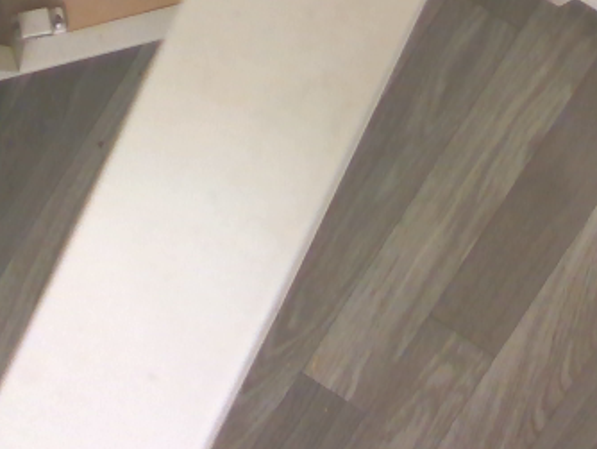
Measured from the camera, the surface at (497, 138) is 90.5cm away.
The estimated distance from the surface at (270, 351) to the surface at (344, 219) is 13.2cm.
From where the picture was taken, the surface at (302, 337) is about 94.4cm away.
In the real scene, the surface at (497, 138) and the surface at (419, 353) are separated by 19.6cm, point to point.
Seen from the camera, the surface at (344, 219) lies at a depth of 92.4cm.
